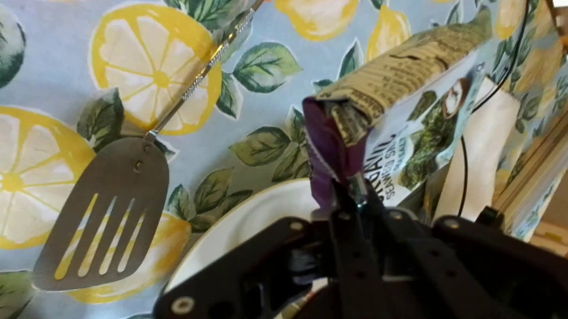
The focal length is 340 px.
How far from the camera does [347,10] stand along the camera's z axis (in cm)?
27.7

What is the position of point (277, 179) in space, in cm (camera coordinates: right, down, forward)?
(-0.6, 1.7, 29.7)

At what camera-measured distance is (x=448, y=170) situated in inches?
18.98

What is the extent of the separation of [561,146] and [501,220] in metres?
0.490

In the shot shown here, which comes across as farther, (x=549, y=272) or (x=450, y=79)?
(x=450, y=79)

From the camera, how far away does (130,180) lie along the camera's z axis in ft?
0.679

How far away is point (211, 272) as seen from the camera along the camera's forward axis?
0.097 meters

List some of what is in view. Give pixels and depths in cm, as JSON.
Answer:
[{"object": "seaweed packet", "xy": [404, 116], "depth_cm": 14.3}, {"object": "spatula", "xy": [122, 178], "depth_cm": 20.2}, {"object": "plate", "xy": [241, 226], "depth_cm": 27.4}]

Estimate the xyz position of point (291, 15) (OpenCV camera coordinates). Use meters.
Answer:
(0.005, -0.105, 0.247)

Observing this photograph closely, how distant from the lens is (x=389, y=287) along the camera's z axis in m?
0.092

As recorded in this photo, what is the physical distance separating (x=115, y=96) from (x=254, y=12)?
0.341 feet

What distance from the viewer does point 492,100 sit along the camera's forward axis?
1.627 ft

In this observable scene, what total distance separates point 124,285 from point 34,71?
153 millimetres

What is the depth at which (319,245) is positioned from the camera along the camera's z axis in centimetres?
12.1

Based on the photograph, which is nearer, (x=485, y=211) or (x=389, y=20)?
(x=389, y=20)

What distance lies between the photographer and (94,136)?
0.655ft

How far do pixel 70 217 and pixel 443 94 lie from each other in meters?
0.195

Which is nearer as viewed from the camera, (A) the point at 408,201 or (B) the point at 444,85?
(B) the point at 444,85
